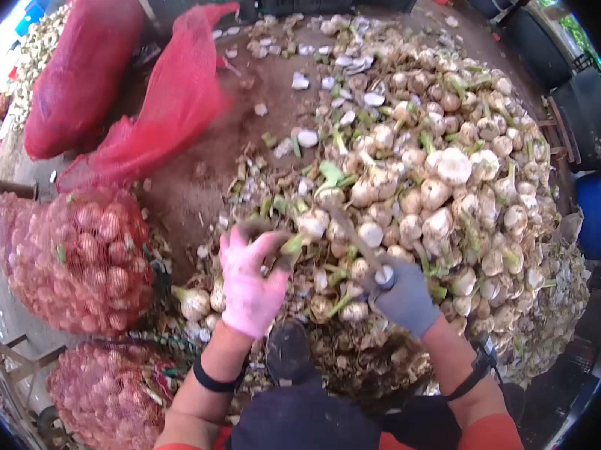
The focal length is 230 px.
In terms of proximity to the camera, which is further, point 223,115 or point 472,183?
point 223,115

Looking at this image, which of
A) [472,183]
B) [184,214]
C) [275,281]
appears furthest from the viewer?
[184,214]

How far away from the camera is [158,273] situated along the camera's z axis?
0.438 meters

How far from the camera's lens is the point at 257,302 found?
23.0cm

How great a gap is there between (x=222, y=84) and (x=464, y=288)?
70.9 centimetres

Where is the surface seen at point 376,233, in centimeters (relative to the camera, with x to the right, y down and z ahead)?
(13.1, 1.5, 38.5)

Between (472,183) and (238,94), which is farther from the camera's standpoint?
(238,94)

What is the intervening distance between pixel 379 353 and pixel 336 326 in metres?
0.120

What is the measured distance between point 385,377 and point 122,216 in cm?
66.2

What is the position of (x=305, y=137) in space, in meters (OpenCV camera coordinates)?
(0.012, -0.191, 0.477)

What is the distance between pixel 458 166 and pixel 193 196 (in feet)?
1.697

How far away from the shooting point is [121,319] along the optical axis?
0.323m

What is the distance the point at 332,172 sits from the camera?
43.2 cm

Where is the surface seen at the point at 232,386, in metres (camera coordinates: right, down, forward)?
(-0.083, 0.205, 0.229)

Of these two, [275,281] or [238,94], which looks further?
[238,94]

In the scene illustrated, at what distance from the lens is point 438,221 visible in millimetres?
319

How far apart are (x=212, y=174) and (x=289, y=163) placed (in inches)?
6.81

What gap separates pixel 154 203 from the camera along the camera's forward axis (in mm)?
466

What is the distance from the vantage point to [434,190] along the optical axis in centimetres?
32.7

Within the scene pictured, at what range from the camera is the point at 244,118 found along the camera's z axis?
483 millimetres

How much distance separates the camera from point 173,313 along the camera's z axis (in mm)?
446

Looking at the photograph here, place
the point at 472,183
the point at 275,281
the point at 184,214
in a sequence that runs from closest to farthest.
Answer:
1. the point at 275,281
2. the point at 472,183
3. the point at 184,214

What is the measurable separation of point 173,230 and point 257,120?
0.315 m
